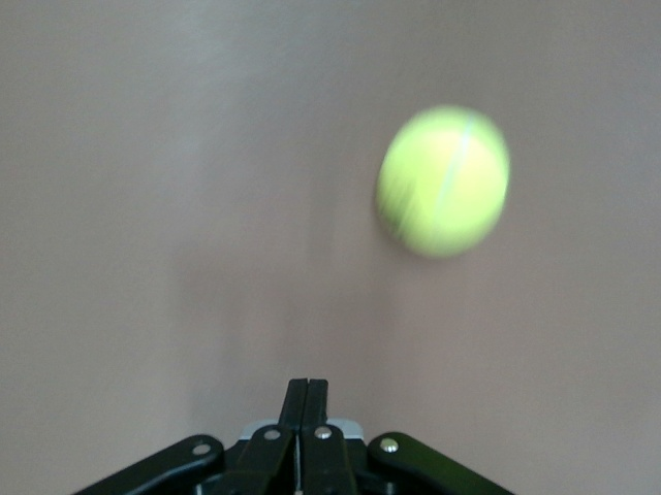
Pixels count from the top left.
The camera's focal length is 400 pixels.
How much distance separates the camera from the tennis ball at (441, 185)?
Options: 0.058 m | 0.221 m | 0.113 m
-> 0.221 m
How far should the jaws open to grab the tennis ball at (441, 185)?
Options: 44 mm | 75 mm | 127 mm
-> 75 mm
